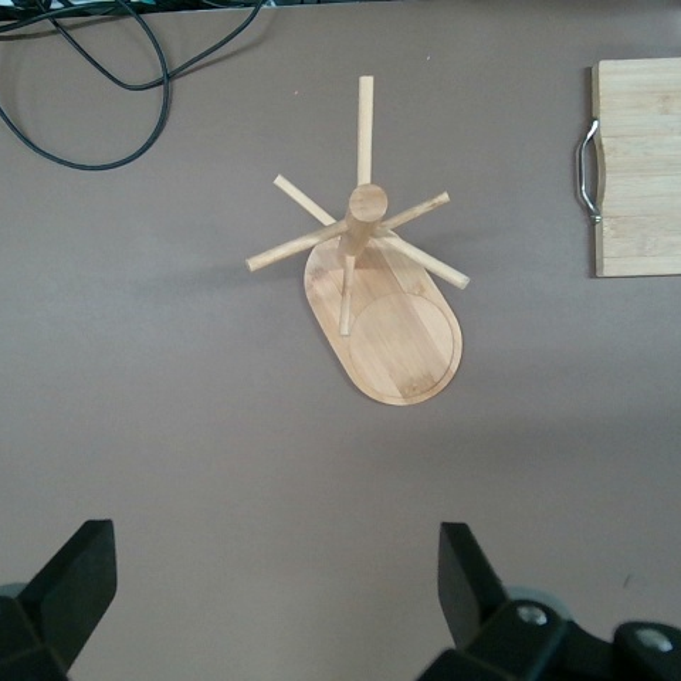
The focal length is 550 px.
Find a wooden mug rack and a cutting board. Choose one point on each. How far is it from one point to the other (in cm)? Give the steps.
Wooden mug rack: pixel (375, 277), depth ~ 62.2 cm
Cutting board: pixel (674, 163), depth ~ 60.7 cm
Gap in the image plane ~ 35.5 cm
Depth gap = 62.2 - 60.7 = 1.5 cm
Total distance = sqrt(gap in the image plane**2 + depth gap**2) = sqrt(35.5**2 + 1.5**2) = 35.5 cm
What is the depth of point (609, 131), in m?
0.61
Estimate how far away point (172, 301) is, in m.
0.64
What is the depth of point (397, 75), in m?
0.62
